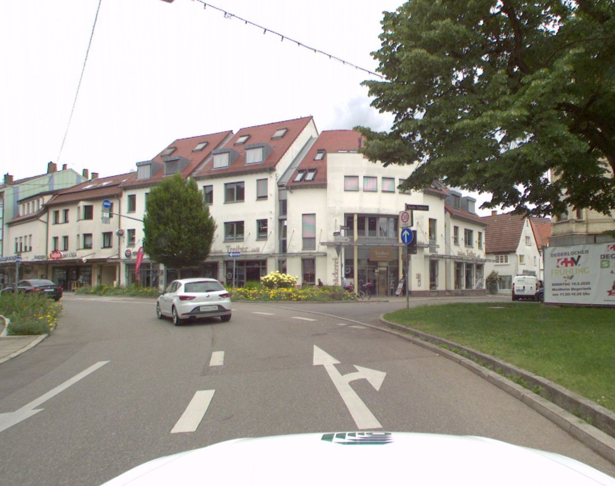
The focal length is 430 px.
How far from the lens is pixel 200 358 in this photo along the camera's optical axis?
8066mm

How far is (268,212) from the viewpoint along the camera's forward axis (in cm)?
3484

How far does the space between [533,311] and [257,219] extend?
26146mm

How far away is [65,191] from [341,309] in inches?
1733

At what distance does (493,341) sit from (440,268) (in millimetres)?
28921

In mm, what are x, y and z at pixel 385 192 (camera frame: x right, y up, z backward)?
(6089, 3777, -32693)

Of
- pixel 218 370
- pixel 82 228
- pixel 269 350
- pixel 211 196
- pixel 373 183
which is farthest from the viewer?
pixel 82 228

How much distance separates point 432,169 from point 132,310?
52.9 ft

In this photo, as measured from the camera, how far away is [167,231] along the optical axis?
3057cm

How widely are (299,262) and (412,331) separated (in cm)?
2387

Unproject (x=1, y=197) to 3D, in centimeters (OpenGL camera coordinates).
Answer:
(-3621, 514, -5586)

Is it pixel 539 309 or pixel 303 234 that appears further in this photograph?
pixel 303 234

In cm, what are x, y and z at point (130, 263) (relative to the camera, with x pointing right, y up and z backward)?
(-1603, -196, -4129)

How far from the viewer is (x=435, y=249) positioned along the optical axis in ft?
115

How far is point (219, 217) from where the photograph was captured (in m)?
37.1

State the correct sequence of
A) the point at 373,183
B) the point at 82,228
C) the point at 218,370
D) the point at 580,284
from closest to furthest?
the point at 218,370 < the point at 580,284 < the point at 373,183 < the point at 82,228

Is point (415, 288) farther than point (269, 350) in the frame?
Yes

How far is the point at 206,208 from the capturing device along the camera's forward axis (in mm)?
32861

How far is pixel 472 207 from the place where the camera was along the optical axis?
136ft

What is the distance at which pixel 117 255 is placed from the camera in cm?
4247

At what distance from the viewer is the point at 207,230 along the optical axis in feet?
106

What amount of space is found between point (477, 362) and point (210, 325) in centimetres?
918

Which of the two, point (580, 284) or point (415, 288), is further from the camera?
point (415, 288)
